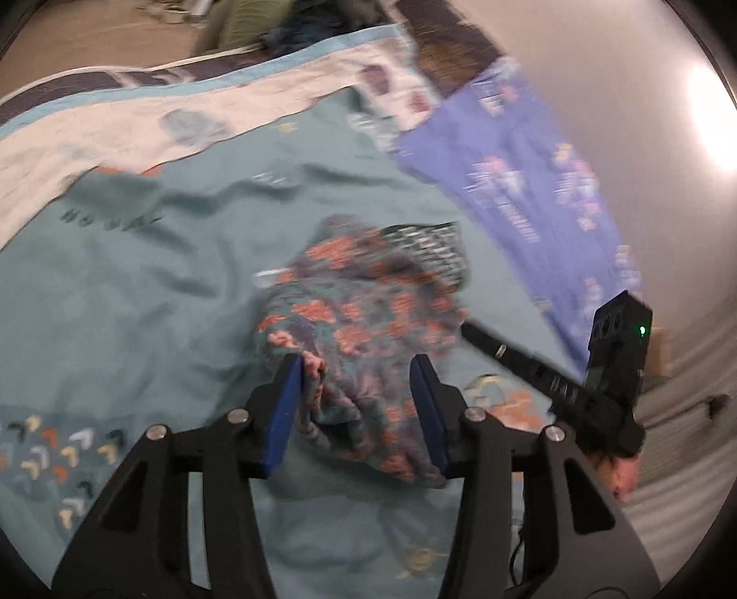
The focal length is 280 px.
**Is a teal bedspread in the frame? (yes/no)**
yes

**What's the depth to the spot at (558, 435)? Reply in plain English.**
The depth of the spot at (558, 435) is 6.2 cm.

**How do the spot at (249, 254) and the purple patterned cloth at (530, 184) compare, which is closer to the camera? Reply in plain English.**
Between the spot at (249, 254) and the purple patterned cloth at (530, 184), the one that comes first in depth is the spot at (249, 254).

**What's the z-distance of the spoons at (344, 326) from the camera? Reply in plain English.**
I can't find the spoons in this picture.

